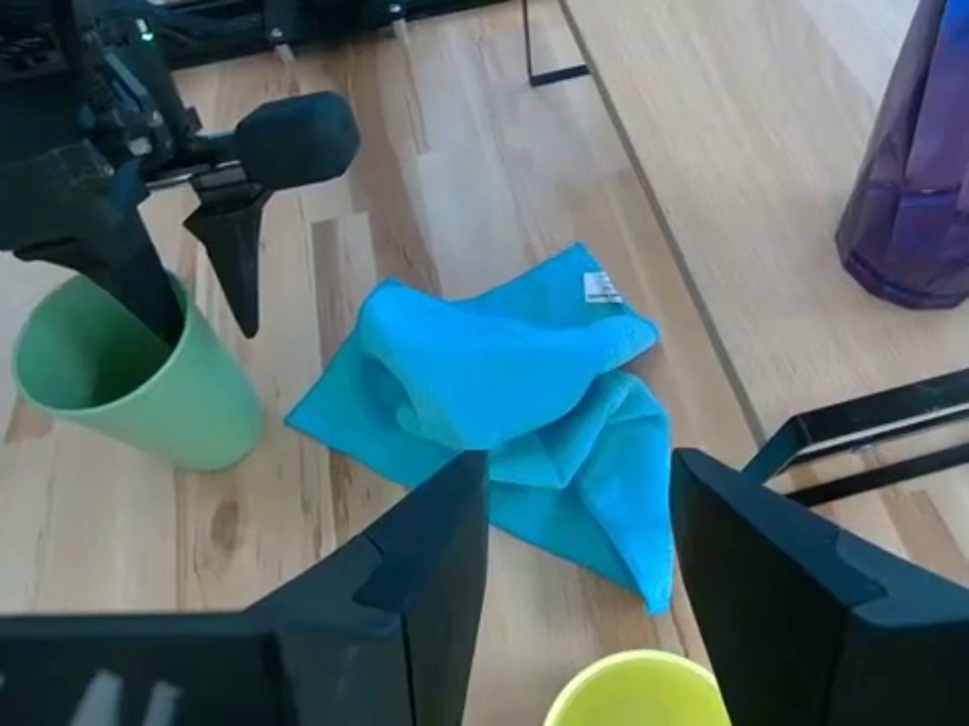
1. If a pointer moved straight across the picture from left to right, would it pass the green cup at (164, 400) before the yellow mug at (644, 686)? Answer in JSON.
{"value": "yes"}
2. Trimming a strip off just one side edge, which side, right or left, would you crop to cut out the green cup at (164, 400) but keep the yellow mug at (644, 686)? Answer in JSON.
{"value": "left"}
